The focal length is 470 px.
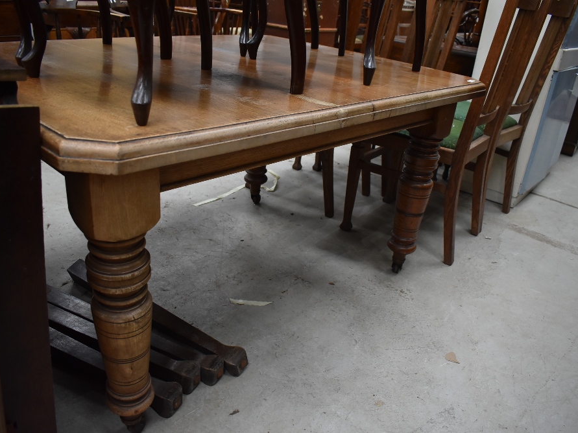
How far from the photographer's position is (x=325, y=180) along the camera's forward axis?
2262mm

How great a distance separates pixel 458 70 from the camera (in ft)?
10.2

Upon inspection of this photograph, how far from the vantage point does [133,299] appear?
90 centimetres

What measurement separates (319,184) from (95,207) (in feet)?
6.49

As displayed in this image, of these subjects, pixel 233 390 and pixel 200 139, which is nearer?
pixel 200 139

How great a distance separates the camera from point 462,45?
344 cm

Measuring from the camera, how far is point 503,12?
65.4 inches

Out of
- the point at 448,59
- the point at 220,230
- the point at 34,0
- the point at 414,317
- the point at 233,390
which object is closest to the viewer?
the point at 34,0

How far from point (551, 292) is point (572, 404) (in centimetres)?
64

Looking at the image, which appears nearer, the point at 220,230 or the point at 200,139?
the point at 200,139

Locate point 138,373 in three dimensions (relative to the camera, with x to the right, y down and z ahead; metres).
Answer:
(-0.31, 0.32, 0.97)

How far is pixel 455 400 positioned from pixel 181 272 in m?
1.02

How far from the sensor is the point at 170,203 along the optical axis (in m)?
2.30

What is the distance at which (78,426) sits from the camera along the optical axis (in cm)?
114

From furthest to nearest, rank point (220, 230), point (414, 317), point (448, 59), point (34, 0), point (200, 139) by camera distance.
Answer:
point (448, 59) → point (220, 230) → point (414, 317) → point (34, 0) → point (200, 139)

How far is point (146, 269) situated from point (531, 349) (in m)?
1.29

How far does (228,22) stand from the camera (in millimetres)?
3632

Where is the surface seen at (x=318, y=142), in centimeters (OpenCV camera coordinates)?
(7, -18, 116)

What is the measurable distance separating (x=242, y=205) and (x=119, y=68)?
121 centimetres

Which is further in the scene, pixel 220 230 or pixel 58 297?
pixel 220 230

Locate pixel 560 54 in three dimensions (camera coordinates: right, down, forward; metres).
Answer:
(1.35, -0.80, 2.33)

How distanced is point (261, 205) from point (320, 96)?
1.26 m

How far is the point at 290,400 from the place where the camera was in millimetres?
1263
